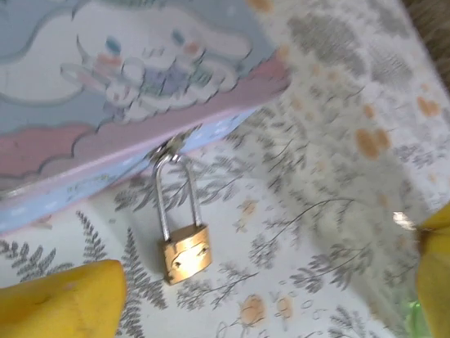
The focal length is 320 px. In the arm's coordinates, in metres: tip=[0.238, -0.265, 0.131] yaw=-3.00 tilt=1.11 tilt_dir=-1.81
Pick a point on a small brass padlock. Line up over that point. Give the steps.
Small brass padlock: at (188, 255)
Going straight down, the gripper lands at: (145, 305)
Offset right in the picture ≈ 0.014 m
Offset up in the picture ≈ 0.025 m
Picture right, in the arm's axes = (cos(yaw), sin(yaw)) = (cos(-3.00), sin(-3.00)) = (-0.990, -0.141)
Picture up, in the arm's axes = (-sin(yaw), cos(yaw)) = (0.141, -0.990)
Move = offset right × picture right + offset up × picture up = 0.014 × (-0.990, -0.141) + 0.025 × (0.141, -0.990) = (-0.010, -0.027) m
Target = tip + move = (0.238, -0.265) + (-0.010, -0.027) = (0.228, -0.292) m
Distance to move = √((-0.010)² + (-0.027)²) = 0.029 m
Lined up to begin with (within 0.02 m)? 0.029 ≥ 0.02, so no
